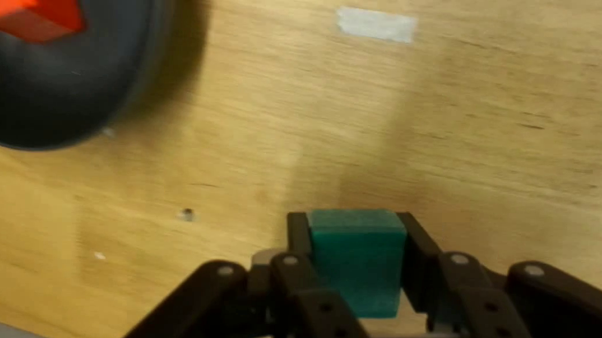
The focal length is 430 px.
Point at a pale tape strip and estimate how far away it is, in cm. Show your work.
Position in the image: (376, 24)
Edge pixels: (337, 19), (414, 30)
Apparent size = √((414 - 337)² + (30 - 19)²) = 78 px
Real size ≈ 4.1 cm
Distance from the camera = focal length · real size / apparent size = 430 · 4.1 / 78 = 22.6 cm
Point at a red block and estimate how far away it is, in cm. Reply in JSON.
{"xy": [43, 24], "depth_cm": 23.8}
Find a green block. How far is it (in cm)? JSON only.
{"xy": [360, 267], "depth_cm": 14.9}
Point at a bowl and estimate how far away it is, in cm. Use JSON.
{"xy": [61, 110], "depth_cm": 25.8}
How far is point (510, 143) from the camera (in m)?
0.234
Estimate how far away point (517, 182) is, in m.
0.240
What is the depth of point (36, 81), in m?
0.264
